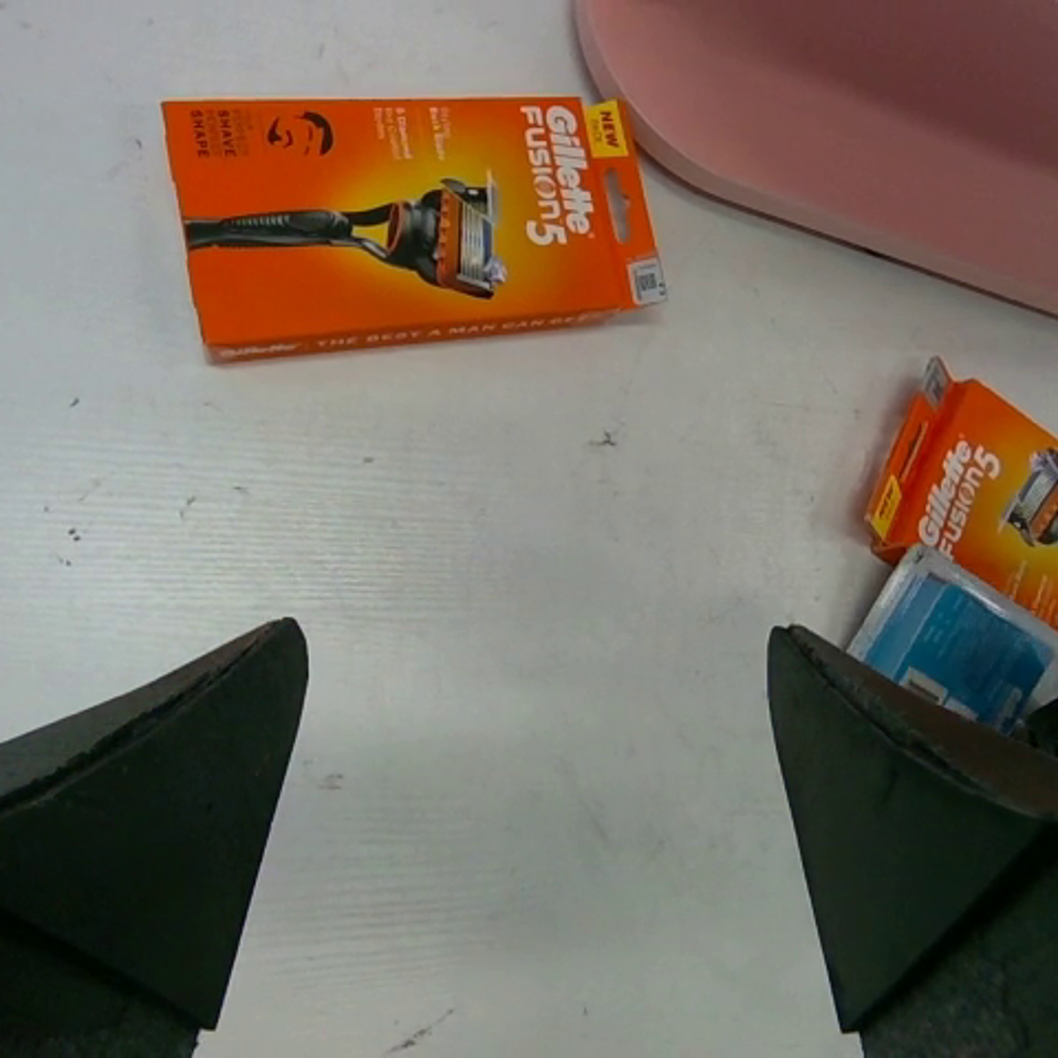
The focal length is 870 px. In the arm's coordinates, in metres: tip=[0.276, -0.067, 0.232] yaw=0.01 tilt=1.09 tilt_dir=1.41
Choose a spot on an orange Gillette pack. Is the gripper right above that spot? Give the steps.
Orange Gillette pack: at (344, 221)
Going straight down, the gripper lands at: (395, 667)
Error right in the picture: about -0.031 m
Error up in the picture: about 0.174 m
Picture right, in the arm's axes = (cos(yaw), sin(yaw)) = (cos(0.01), sin(0.01)) = (1.000, 0.010)
Picture up, in the arm's axes = (-sin(yaw), cos(yaw)) = (-0.010, 1.000)
Move = error right * picture right + error up * picture up = -0.031 * (1.000, 0.010) + 0.174 * (-0.010, 1.000) = (-0.033, 0.174) m
Goal = tip + move = (0.276, -0.067) + (-0.033, 0.174) = (0.243, 0.107) m
Distance to move = sqrt((-0.033)^2 + 0.174^2) = 0.177 m
Lined up (within 0.02 m)? 0.177 >= 0.02, so no
